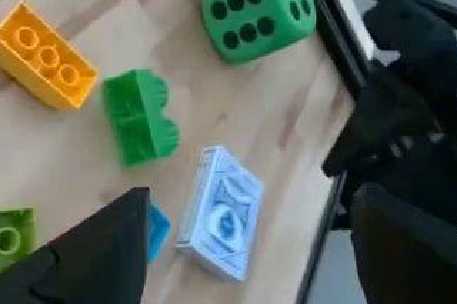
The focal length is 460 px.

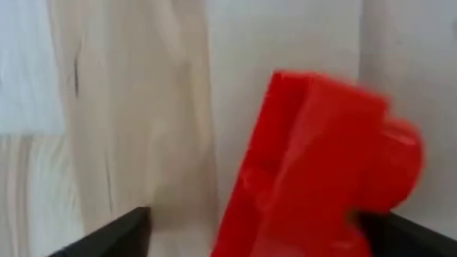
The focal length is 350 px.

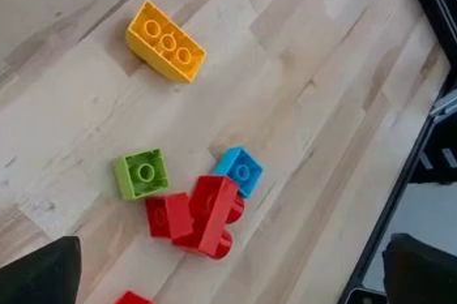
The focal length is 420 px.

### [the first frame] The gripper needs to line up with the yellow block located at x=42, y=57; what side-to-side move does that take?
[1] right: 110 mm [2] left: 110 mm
[2]

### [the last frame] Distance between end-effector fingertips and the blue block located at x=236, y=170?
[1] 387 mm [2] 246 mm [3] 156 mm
[2]

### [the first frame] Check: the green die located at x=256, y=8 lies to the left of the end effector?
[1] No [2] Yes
[1]

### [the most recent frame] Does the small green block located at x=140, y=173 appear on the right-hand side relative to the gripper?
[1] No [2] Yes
[1]

